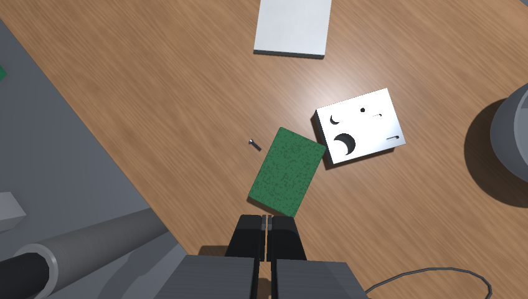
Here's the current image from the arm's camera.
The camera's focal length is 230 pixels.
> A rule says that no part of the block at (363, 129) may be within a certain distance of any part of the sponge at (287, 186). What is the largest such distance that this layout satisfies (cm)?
0.4
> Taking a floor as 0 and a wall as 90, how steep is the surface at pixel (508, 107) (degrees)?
84
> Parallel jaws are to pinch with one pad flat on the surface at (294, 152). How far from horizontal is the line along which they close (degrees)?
90
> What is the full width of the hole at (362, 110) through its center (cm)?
0.7
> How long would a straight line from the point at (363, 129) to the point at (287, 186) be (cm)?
12.8
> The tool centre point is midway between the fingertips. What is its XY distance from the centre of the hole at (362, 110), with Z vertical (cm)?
15.9
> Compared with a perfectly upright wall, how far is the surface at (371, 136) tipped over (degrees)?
90
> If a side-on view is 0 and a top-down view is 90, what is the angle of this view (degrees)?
82
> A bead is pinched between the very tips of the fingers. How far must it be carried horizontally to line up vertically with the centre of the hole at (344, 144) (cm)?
10.9
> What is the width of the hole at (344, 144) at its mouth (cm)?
3.0
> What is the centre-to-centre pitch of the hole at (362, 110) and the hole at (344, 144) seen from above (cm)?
5.3
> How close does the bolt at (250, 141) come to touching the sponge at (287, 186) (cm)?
1.5
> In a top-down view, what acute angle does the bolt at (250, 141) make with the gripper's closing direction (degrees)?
40
